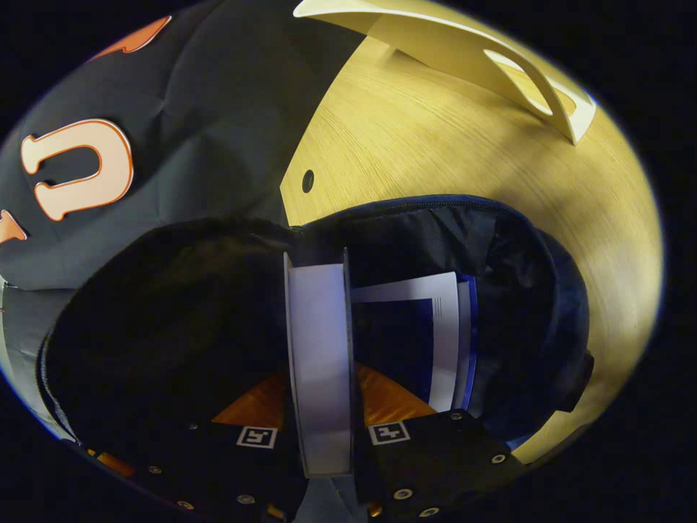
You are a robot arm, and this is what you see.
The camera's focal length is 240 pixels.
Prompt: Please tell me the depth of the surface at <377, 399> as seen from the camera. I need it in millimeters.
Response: Its depth is about 87 mm.

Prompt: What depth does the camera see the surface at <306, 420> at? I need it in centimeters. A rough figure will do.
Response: 9 cm.

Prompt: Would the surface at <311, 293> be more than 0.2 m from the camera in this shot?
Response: no

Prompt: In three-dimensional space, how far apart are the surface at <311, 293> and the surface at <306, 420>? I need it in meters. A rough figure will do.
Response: Close to 0.08 m.

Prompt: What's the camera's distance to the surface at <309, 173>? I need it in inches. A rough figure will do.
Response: 19 in.

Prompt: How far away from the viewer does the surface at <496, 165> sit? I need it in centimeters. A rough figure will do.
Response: Its depth is about 17 cm.

